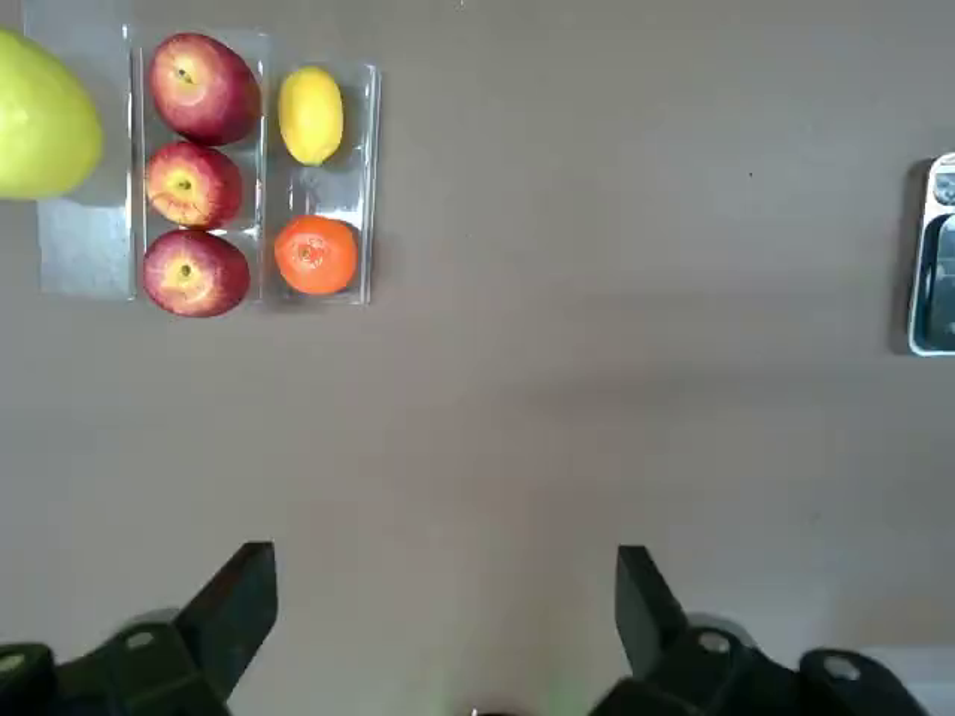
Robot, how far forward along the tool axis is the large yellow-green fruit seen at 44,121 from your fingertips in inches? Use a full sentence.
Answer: The approach-axis offset between the TCP and the large yellow-green fruit seen at 44,121 is 9.9 inches.
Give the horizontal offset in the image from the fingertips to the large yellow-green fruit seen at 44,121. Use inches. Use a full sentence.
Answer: With respect to the gripper tips, the lateral displacement of the large yellow-green fruit seen at 44,121 is 11.4 inches to the left.
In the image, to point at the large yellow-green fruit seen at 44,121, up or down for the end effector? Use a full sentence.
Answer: For pointing at the large yellow-green fruit seen at 44,121, the required shift in the wrist image is up.
